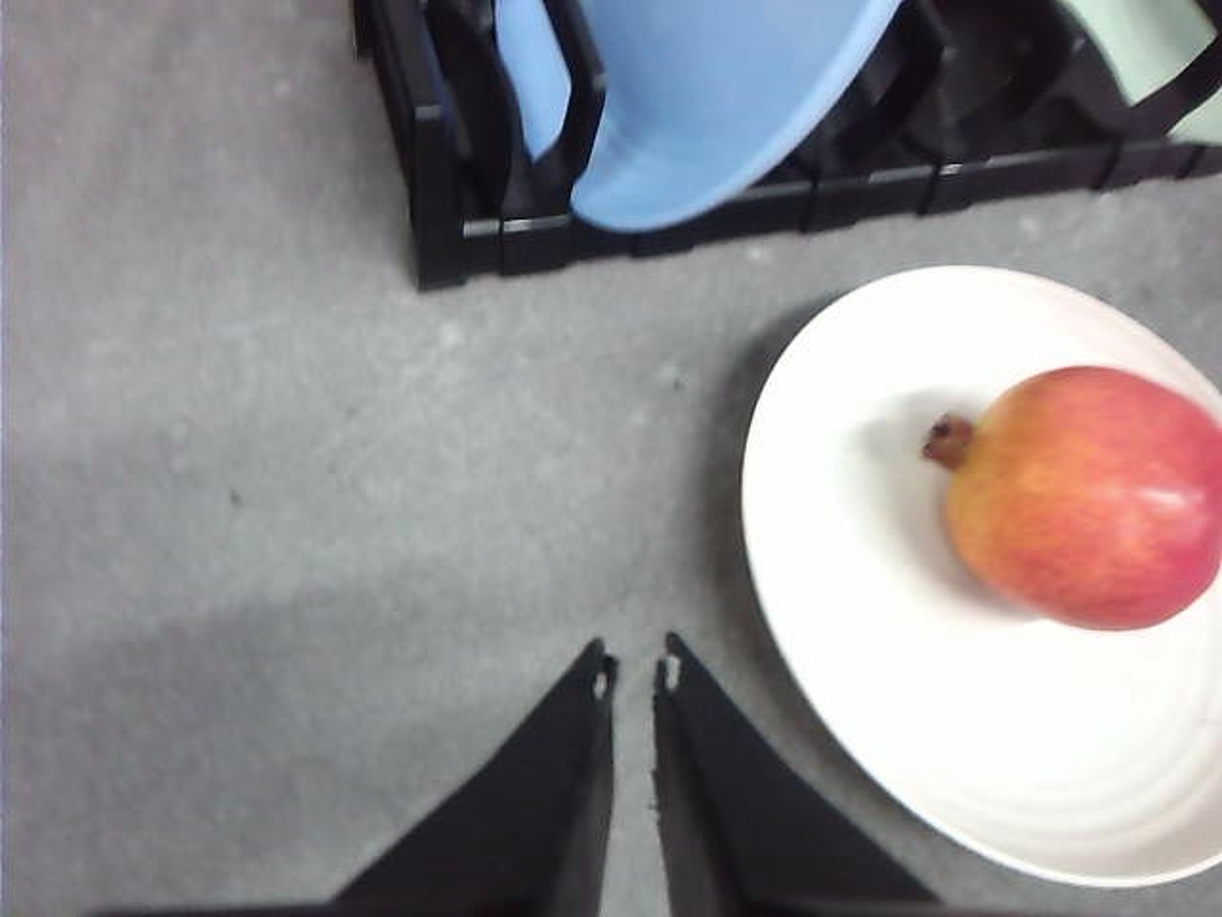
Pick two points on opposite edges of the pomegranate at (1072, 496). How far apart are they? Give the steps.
True size ≈ 7.3 cm
Edge pixels: (1072, 367), (1072, 623)
Apparent size = 623 - 367 = 256 px
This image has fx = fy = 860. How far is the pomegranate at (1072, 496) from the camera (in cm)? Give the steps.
Distance = focal length × true size / apparent size = 860 × 7.3 / 256 = 24.5 cm
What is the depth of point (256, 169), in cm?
31.0
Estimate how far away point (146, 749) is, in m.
0.228
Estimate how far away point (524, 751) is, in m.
0.093
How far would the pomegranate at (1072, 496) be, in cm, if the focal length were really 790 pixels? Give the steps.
Distance = focal length × true size / apparent size = 790 × 7.3 / 256 = 22.5 cm
